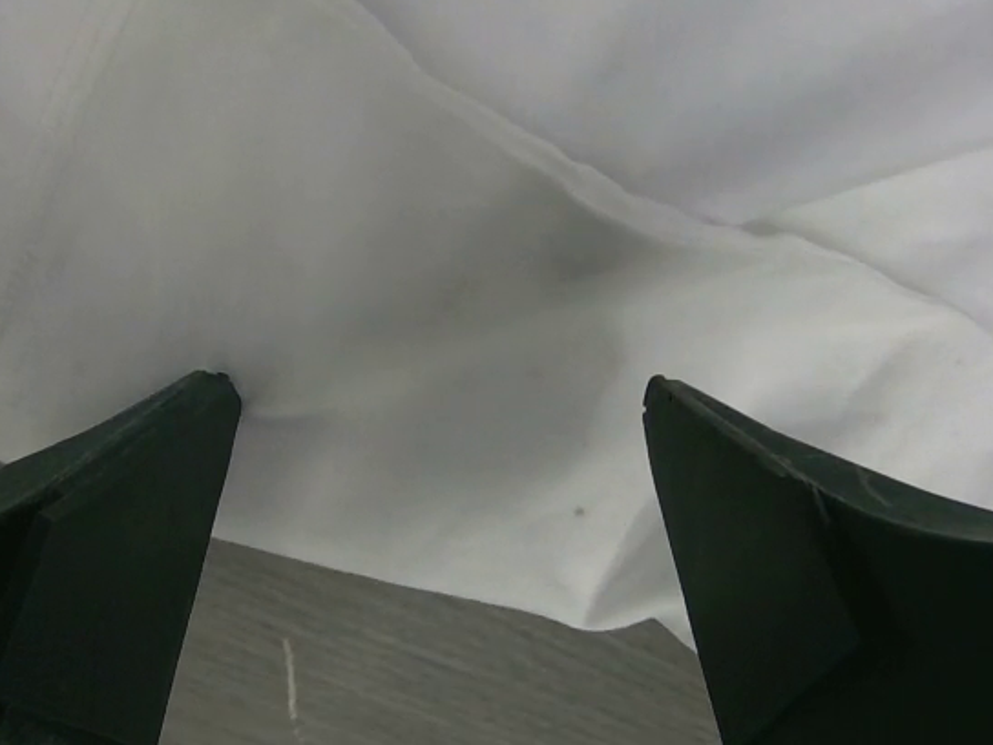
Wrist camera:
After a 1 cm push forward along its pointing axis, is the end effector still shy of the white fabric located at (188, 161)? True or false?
true

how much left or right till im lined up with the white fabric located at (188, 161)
4.8 cm left.

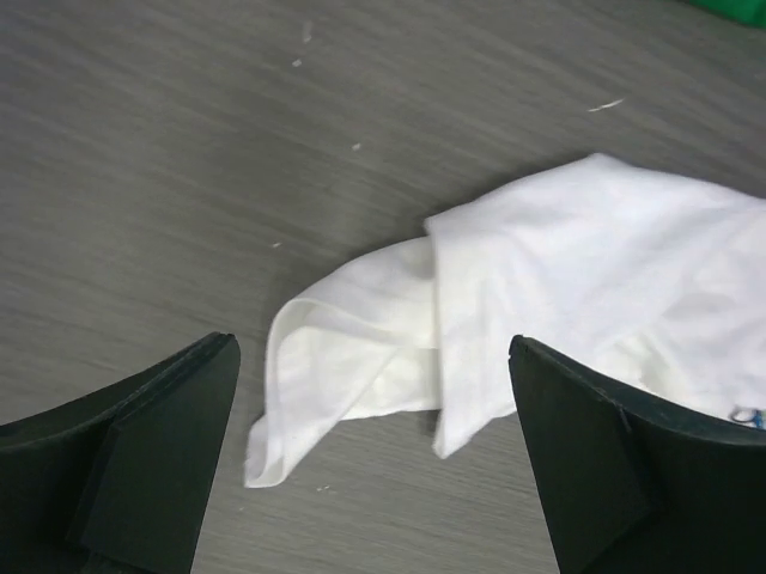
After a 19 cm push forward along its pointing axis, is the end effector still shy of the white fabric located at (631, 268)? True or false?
false

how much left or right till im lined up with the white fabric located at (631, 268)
15.1 cm right.

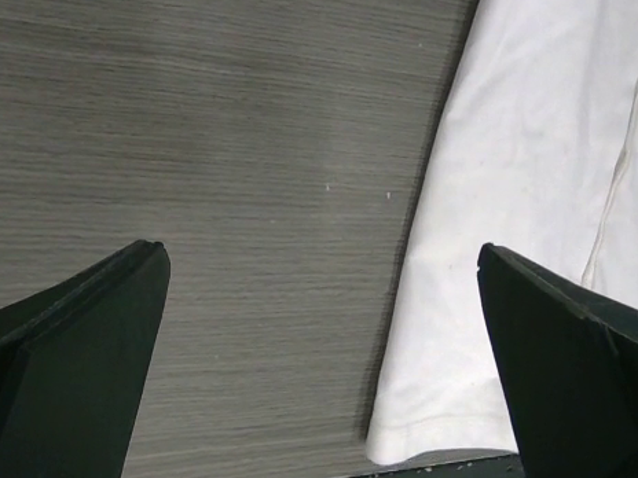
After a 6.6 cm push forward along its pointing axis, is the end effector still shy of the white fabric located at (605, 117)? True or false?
true

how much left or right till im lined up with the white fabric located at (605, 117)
16.4 cm right.

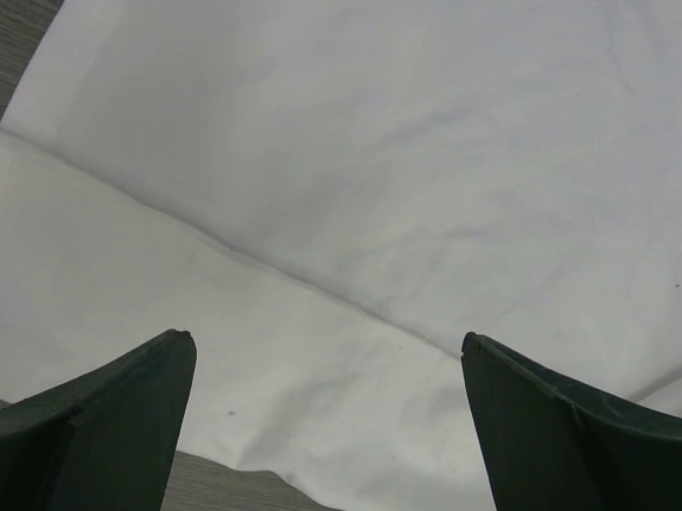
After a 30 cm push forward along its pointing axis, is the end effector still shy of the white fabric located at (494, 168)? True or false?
false

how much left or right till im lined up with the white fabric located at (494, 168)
9.6 cm right.

